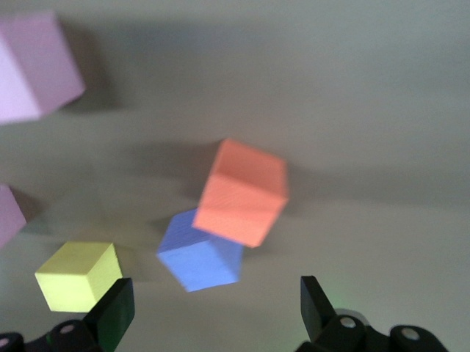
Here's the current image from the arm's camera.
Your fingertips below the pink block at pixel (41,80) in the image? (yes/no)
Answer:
Yes.
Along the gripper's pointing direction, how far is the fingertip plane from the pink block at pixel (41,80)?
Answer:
0.058 meters.
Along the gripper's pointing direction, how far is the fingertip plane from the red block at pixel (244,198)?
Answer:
0.063 meters.
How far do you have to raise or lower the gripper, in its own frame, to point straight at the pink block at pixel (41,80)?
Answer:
Up 0.125 meters.
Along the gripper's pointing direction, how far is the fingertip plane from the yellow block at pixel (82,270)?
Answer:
0.145 meters.
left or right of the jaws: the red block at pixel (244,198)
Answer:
Right.
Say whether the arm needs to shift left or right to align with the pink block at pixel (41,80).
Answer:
Left.
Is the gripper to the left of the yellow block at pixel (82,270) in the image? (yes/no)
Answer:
No.
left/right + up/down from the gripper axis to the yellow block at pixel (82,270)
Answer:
Left 0.159 meters, down 0.062 meters.
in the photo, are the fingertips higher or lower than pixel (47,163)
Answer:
Lower.
